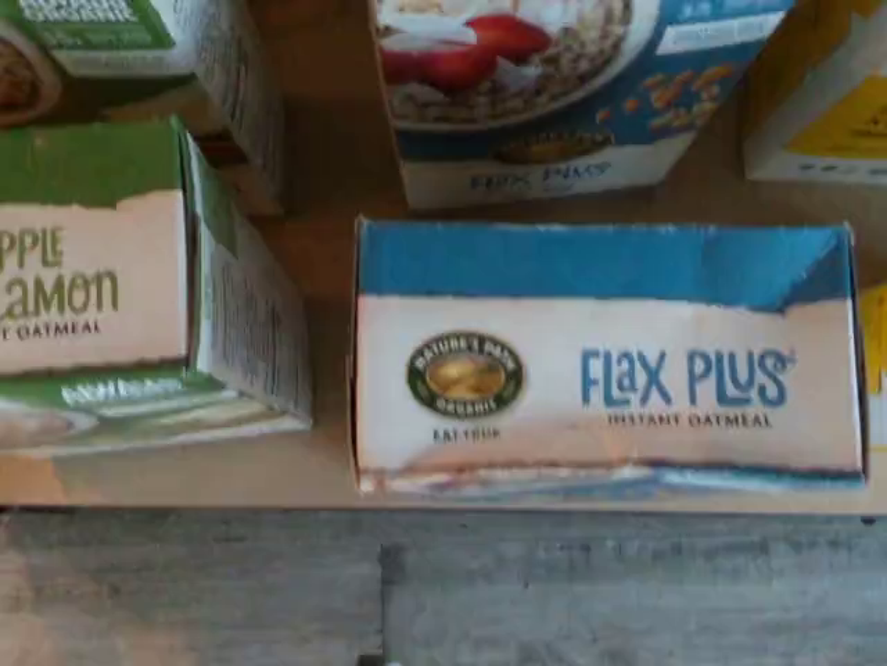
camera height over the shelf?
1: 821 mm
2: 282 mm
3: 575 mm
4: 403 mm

4

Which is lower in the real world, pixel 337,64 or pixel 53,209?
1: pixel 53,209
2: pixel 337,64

2

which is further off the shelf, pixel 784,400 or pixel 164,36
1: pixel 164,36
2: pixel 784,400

2

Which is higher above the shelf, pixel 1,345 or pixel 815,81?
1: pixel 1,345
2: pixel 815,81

1

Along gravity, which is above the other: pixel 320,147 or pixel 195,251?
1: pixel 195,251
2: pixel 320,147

1

